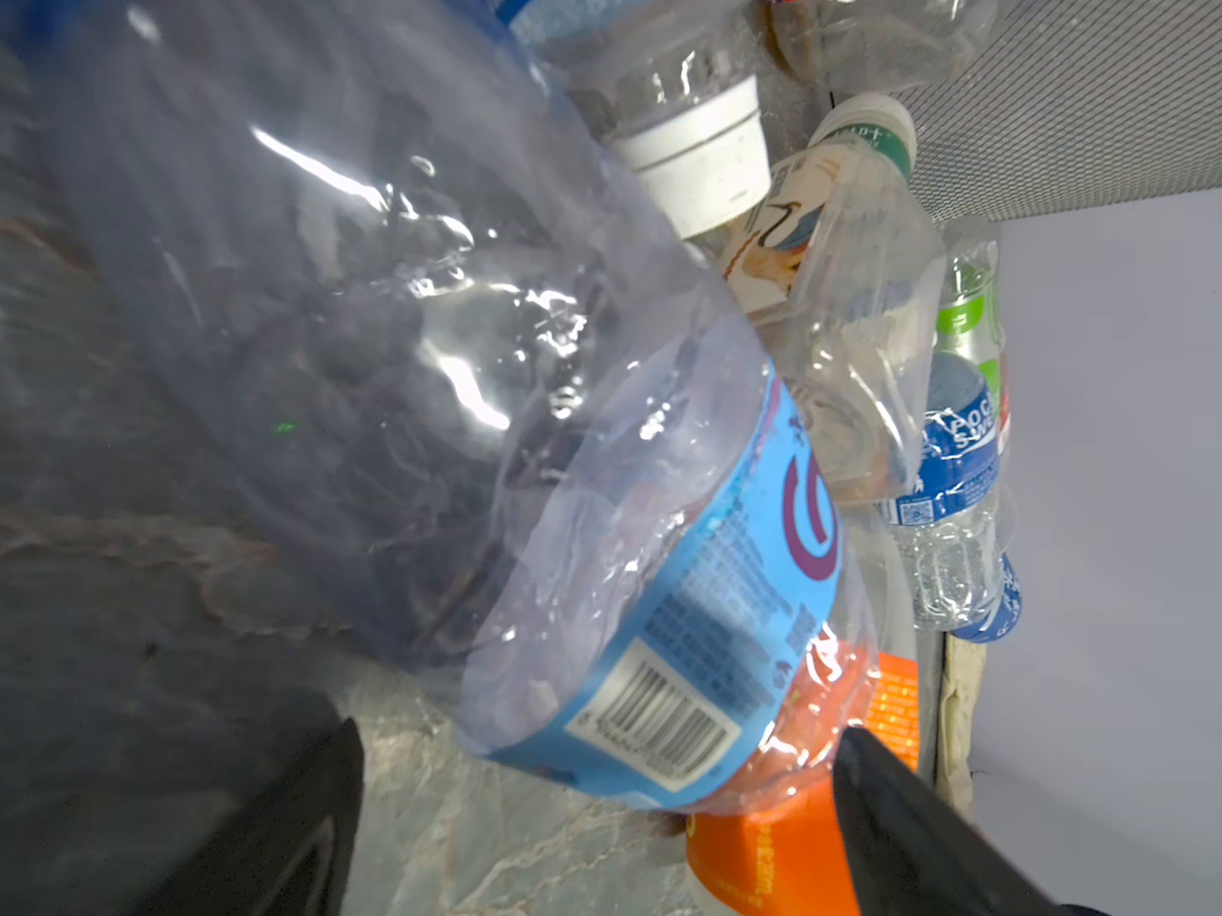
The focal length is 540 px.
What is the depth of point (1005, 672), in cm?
63.6
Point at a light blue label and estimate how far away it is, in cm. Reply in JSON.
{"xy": [670, 713], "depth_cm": 9.8}
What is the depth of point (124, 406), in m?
0.075
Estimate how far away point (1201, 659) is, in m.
0.540
